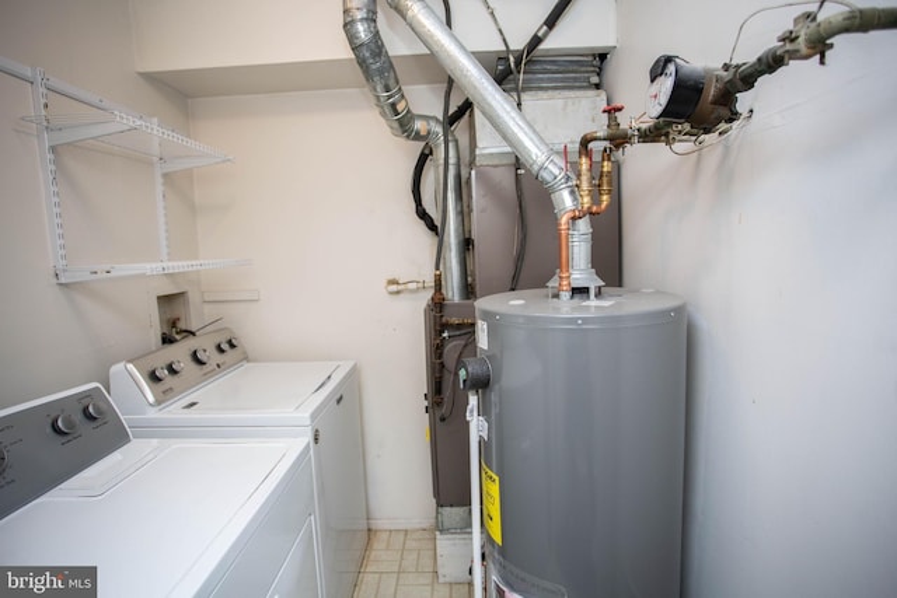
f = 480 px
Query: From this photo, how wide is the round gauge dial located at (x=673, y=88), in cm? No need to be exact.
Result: 12
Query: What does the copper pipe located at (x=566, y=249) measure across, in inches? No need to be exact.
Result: 1
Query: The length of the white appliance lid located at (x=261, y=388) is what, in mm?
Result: 584
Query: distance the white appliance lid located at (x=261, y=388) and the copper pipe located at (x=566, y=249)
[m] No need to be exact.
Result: 1.10
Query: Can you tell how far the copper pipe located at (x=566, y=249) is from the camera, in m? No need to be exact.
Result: 1.18
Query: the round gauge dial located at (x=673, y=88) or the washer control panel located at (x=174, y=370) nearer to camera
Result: round gauge dial
